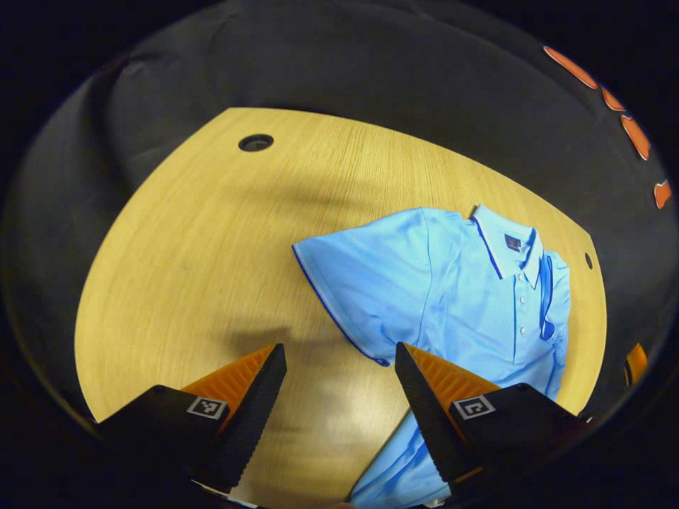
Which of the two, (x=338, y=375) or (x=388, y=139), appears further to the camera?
(x=388, y=139)

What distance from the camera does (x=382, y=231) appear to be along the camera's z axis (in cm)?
23.9

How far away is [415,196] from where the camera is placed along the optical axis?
0.890 ft

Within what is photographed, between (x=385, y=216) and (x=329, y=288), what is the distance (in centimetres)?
11.3

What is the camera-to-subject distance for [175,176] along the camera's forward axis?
243 millimetres

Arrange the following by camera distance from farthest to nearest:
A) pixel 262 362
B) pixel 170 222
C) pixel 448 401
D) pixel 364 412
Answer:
pixel 170 222 > pixel 364 412 > pixel 262 362 > pixel 448 401

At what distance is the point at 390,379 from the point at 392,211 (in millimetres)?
205

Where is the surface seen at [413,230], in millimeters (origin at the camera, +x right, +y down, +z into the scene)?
(83, -31, 245)

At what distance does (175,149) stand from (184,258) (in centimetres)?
26.0

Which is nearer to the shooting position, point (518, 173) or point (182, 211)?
point (182, 211)

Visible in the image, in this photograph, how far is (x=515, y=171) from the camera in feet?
1.12

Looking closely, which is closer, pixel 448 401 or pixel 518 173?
pixel 448 401

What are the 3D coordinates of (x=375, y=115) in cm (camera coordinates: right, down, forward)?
(6.7, -29.1, 33.9)

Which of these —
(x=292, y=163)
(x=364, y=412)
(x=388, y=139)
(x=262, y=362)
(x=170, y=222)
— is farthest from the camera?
(x=388, y=139)

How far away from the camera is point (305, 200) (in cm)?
24.5

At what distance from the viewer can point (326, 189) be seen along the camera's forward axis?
0.26 m

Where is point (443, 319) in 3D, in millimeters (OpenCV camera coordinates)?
(106, 74, 204)

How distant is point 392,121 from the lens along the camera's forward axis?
0.34 m

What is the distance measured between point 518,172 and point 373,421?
1.808 feet

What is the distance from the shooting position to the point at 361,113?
0.34 meters

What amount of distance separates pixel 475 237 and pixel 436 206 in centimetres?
6.9

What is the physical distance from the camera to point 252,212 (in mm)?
229

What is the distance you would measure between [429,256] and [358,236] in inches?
3.25
